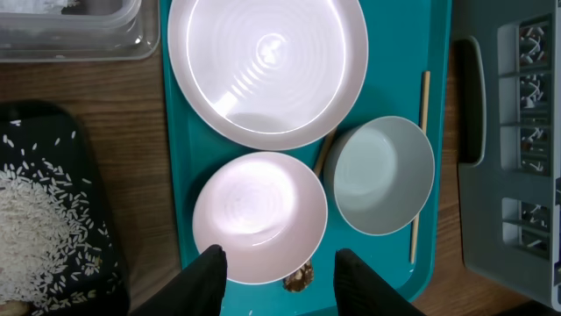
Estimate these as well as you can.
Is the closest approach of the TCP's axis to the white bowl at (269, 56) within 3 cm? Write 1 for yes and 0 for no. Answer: 0
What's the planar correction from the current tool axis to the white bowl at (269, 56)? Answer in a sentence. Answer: The sideways and vertical offset from the gripper's axis to the white bowl at (269, 56) is 1.1 cm to the left and 4.0 cm up.
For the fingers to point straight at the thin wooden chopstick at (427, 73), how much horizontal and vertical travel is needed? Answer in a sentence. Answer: Getting the TCP in line with the thin wooden chopstick at (427, 73) takes 16.9 cm to the right and 1.7 cm up.
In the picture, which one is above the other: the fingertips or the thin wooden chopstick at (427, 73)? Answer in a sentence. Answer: In the picture, the thin wooden chopstick at (427, 73) is above the fingertips.
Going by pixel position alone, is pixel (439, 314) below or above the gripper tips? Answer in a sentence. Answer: In the picture, pixel (439, 314) is below the gripper tips.
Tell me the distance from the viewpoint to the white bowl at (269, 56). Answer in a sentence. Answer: Measured from the camera, the white bowl at (269, 56) is 27.0 cm away.
